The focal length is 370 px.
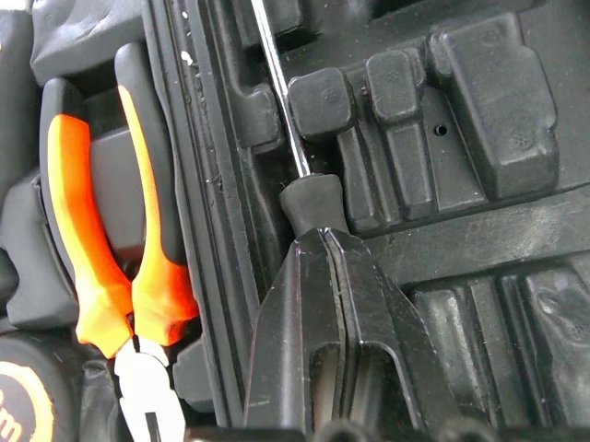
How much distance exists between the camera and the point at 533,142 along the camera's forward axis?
0.092m

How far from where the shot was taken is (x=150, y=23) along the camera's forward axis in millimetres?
118

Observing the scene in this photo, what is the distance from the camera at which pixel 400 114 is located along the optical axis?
0.102 metres

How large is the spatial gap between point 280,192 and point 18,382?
115 mm

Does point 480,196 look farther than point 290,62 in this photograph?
No

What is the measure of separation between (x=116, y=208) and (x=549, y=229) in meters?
0.141

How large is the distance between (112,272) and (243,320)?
5.4cm

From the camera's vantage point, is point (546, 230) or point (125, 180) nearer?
point (546, 230)

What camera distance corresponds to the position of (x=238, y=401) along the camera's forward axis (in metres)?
0.104

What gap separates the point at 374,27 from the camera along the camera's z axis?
11.9 cm

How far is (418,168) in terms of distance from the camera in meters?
0.103

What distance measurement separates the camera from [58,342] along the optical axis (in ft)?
0.433

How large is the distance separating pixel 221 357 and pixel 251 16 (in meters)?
0.112

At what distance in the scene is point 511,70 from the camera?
0.094m

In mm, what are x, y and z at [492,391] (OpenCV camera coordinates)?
(54, 46, 98)

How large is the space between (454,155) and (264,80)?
0.065 m

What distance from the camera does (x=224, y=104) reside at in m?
0.113

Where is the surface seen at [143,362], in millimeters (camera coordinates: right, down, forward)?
(-49, 45, 118)

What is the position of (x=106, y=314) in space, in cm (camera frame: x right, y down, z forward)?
(-6.2, 3.0, 11.9)

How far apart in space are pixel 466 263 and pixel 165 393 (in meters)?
0.103

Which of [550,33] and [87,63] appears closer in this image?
[550,33]
